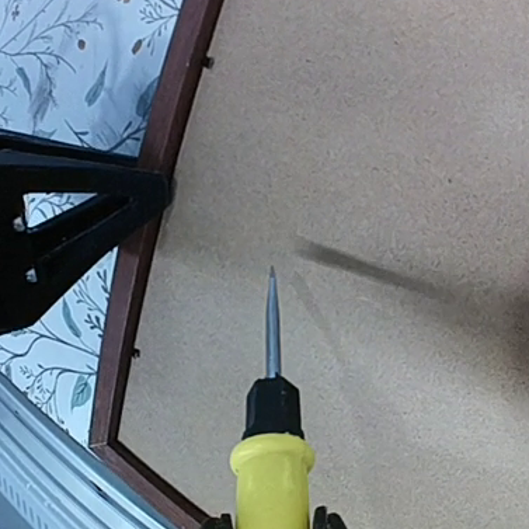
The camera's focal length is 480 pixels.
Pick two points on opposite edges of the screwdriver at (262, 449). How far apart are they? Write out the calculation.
Physical size: about 1.6 cm
Opposite edges: (235, 449), (310, 449)
Size in the image = 310 - 235 = 75 px
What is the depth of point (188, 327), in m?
0.201
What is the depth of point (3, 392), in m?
0.334
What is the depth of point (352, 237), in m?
0.156
